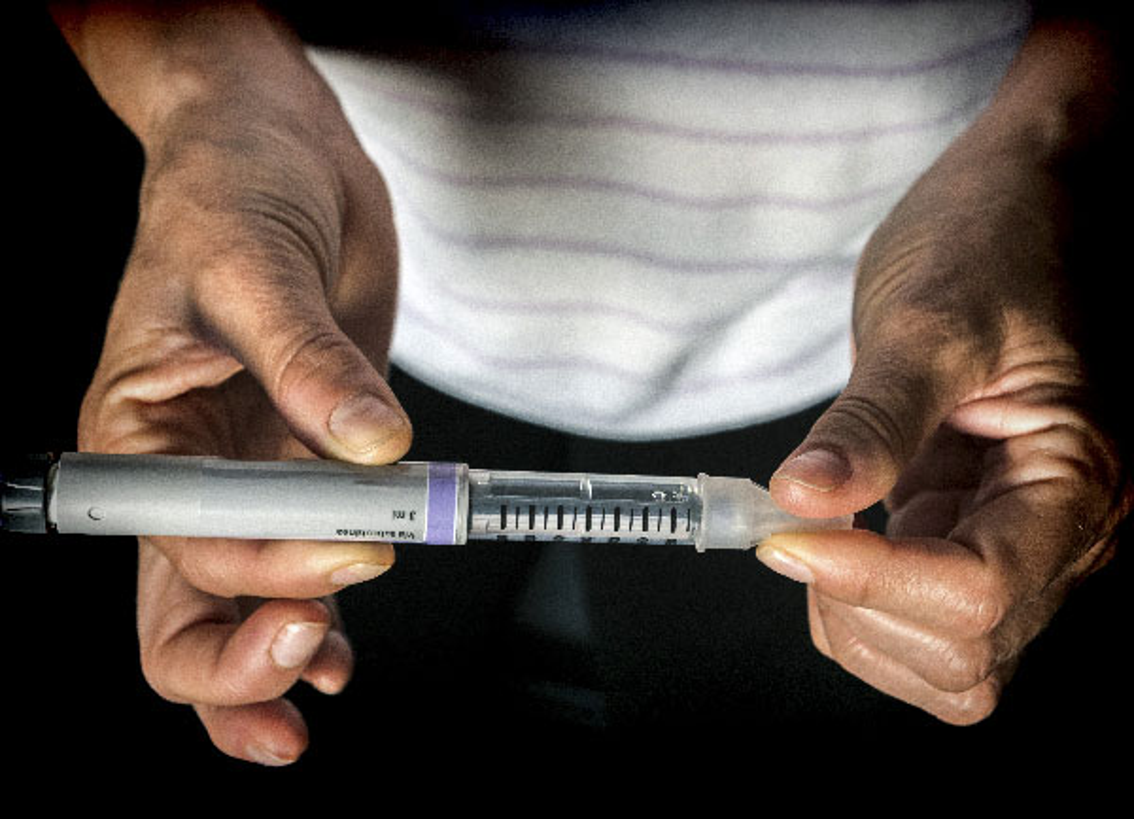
<question>How much distance separates the camera from the pen barrel? Tell me briefly.</question>
<answer>11 inches or so.</answer>
<question>I'm wondering how far the pen barrel at column 259, row 498 is from the spot at pixel column 210, row 46. Answer in a sentence.</question>
<answer>It comes to 5 inches.</answer>
<question>What's the distance to the spot at pixel column 210, row 46 from the camera position? Tell me briefly.</question>
<answer>About 13 inches.</answer>
<question>The spot at pixel column 800, row 10 — depth? Tell me briefly.</question>
<answer>Roughly 12 inches.</answer>
